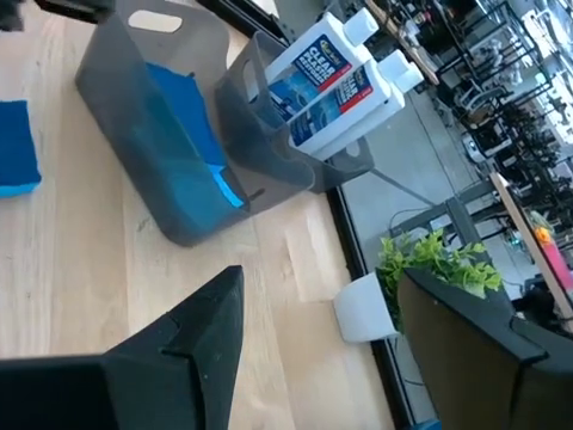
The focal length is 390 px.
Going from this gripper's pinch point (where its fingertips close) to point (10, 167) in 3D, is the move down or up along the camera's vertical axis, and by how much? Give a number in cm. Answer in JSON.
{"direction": "up", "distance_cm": 4.8}

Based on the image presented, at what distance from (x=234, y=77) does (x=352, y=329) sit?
11.79 inches

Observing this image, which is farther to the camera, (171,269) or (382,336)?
(382,336)

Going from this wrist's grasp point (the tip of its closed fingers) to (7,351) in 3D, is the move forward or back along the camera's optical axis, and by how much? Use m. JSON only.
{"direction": "forward", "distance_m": 0.095}

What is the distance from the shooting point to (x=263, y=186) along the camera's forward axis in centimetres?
39.4

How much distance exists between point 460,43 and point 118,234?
4.892m

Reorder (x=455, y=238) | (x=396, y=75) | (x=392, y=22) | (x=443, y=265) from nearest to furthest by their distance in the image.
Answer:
1. (x=443, y=265)
2. (x=396, y=75)
3. (x=392, y=22)
4. (x=455, y=238)

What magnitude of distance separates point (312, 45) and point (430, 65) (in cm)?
278.6

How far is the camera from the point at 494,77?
4.206m

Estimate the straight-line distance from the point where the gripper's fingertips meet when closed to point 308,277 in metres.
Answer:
0.327

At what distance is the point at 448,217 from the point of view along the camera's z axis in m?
2.755

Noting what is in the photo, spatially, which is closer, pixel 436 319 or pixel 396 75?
pixel 436 319

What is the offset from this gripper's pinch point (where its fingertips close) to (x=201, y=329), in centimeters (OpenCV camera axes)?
(-2.7, 0.1, -4.0)

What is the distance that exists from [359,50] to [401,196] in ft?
10.303

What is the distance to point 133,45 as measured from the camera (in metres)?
0.280

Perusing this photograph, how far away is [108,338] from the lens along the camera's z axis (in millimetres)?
244

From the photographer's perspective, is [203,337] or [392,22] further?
[392,22]

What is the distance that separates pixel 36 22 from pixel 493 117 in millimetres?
4754

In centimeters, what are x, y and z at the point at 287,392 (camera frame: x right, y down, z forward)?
(0.1, 15.3, 33.2)

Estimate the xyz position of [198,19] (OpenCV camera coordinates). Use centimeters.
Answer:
(-8.1, -18.0, 35.7)

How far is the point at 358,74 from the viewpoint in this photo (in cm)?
44.2

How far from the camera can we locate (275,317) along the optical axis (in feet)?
1.194

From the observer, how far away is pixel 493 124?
4238mm

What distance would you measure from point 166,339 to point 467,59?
4942 mm

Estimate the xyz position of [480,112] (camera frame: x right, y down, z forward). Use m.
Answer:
(2.201, -1.156, 4.336)

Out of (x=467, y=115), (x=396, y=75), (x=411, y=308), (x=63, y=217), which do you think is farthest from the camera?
(x=467, y=115)

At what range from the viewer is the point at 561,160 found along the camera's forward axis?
3793 mm
